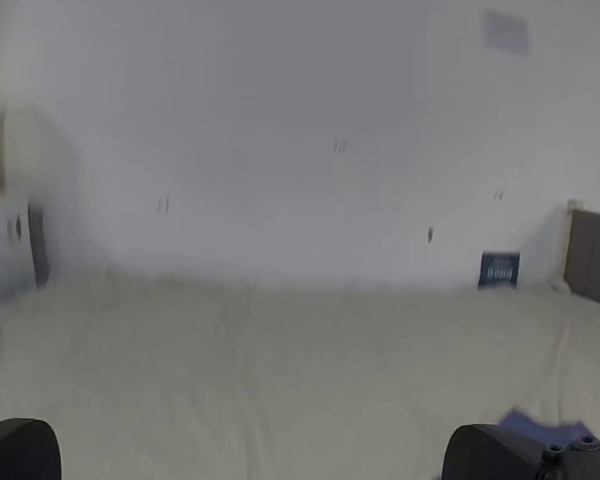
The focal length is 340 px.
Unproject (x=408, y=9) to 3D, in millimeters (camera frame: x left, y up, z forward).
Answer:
(-420, 838, 1049)

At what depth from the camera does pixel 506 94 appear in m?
1.092

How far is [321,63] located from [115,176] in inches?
34.74

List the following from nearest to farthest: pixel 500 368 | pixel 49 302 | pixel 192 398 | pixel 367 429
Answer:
pixel 367 429, pixel 192 398, pixel 500 368, pixel 49 302

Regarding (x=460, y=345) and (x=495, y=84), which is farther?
(x=495, y=84)

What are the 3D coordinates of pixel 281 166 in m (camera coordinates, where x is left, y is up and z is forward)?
(0.060, 0.256, 1.176)

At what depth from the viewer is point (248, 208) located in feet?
3.954

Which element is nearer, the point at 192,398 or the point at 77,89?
the point at 192,398

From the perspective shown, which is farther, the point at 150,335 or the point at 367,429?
the point at 150,335

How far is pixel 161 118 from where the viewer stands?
1.157 metres

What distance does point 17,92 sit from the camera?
114.2 cm

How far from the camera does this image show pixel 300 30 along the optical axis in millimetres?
1082

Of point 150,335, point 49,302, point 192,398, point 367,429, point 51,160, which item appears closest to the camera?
point 367,429

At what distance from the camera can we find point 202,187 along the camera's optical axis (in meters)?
1.198

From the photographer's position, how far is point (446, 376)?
0.604 meters

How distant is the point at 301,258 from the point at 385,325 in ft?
1.518

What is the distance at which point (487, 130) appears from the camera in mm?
1123

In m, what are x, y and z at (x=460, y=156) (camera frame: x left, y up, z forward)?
(-0.581, 0.300, 1.146)

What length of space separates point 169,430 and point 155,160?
1.017 meters

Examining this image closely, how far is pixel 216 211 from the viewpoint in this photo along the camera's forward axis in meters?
1.211

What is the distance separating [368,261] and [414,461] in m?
0.859

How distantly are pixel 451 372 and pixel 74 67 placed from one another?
166.6 centimetres

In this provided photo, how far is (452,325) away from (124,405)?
2.572ft
